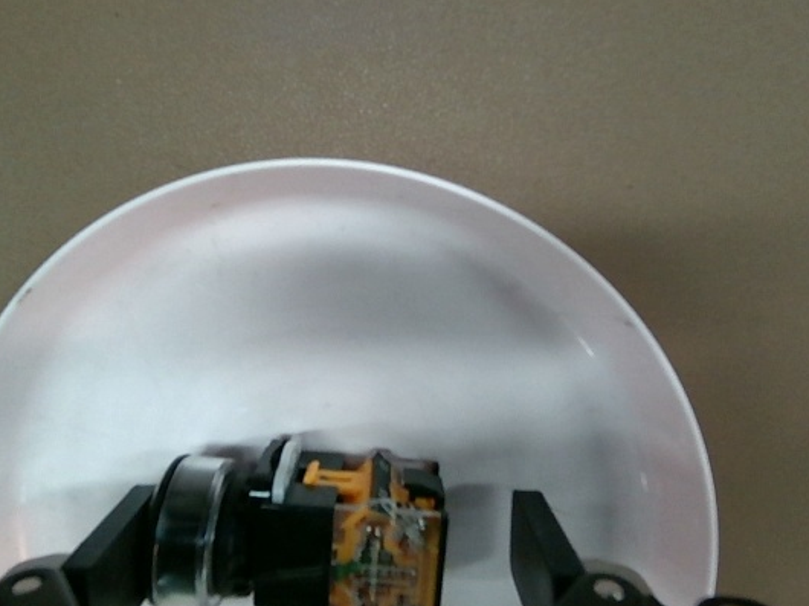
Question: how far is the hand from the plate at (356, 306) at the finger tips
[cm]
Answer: 5.8 cm

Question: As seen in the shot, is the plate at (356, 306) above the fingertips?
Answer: yes

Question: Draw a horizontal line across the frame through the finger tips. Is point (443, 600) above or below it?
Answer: below

